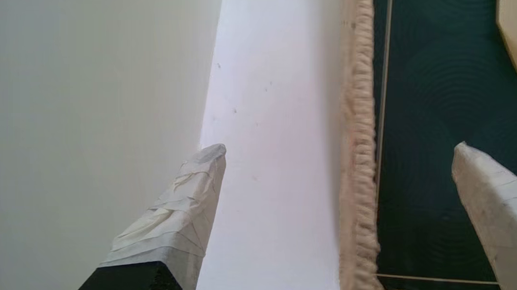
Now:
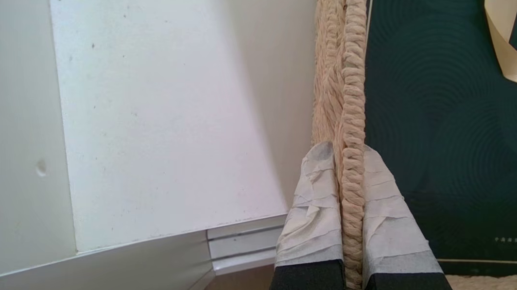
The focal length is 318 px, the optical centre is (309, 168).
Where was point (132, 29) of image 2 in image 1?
[275, 103]
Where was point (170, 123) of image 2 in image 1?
[294, 197]
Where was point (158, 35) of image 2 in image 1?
[297, 111]
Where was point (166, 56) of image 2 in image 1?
[301, 132]
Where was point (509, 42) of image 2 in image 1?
moved
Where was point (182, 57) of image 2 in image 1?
[315, 135]
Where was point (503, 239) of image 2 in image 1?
out of view
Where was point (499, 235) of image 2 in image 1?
out of view
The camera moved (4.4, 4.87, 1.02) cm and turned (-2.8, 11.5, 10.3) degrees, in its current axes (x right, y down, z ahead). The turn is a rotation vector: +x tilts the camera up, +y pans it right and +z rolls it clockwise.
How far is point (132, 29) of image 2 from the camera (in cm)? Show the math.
Same point in image 1: (275, 103)
Lens distortion: small
Corrected for the turn = (275, 103) rotated by (2.8, -11.5, -10.3) degrees = (194, 97)
Disparity in y = 97 − 29 = 68 px
Pixels from centre = 97 − 168 = -71 px
Depth = (focal length × move down − pixels from centre × move ahead) / disparity = (318 × 4.87 − (-71) × 1.02) / 68 = (1548.66 − (-72.42)) / 68 = 1621.08 / 68 = 23.8 cm
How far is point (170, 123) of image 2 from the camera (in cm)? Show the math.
Same point in image 1: (294, 197)
Lens distortion: small
Corrected for the turn = (294, 197) rotated by (2.8, -11.5, -10.3) degrees = (233, 190)
Disparity in y = 190 − 123 = 67 px
Pixels from centre = 190 − 168 = 22 px
Depth = (focal length × move down − pixels from centre × move ahead) / disparity = (318 × 4.87 − 22 × 1.02) / 67 = (1548.66 − 22.44) / 67 = 1526.22 / 67 = 22.8 cm
